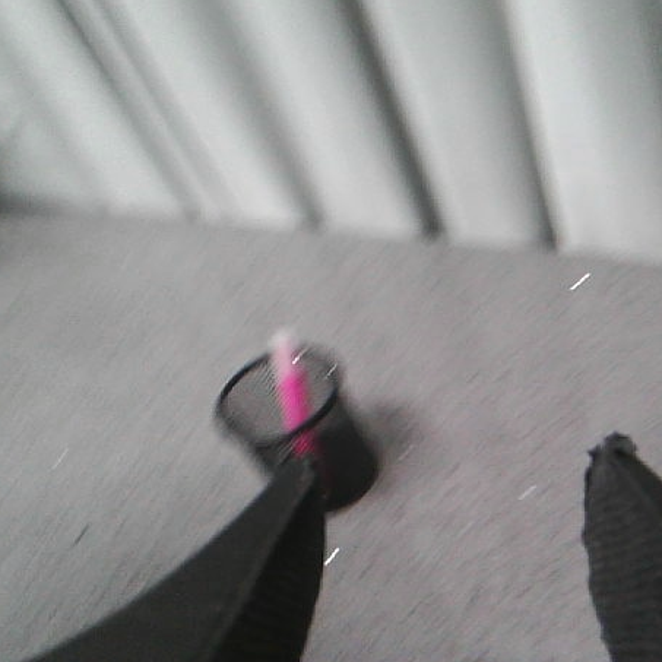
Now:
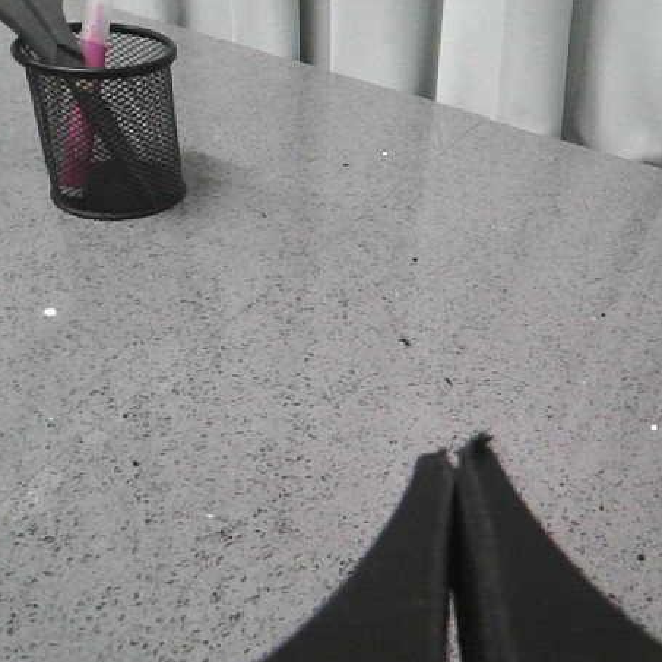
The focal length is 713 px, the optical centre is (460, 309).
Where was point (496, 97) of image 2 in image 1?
[627, 231]
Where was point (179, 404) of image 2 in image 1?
out of view
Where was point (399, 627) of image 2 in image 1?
on the gripper
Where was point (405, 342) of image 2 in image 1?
hidden
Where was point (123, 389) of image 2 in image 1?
out of view
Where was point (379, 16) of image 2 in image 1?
[492, 185]
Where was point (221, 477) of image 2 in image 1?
out of view
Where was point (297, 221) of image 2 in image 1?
[482, 473]
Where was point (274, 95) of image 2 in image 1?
[420, 294]
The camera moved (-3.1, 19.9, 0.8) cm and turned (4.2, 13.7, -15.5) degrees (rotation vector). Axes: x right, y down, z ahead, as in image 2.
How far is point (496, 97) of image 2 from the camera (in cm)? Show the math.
In image 1: (627, 231)
Lens distortion: small
With the camera's turn undone = (627, 231) rotated by (-4.2, -13.7, 15.5) degrees = (462, 308)
Shift in y = 308 - 97 = 211 px
Pixels from centre = 308 - 309 = -1 px
Depth = (focal length × move down - pixels from centre × move ahead) / shift = (713 × 19.9 - (-1) × 0.8) / 211 = (14188.7 - (-0.8)) / 211 = 14189.5 / 211 = 67.2 cm
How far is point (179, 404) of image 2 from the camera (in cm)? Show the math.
In image 1: out of view, so can't triangulate
Depth ≈ 33.5 cm
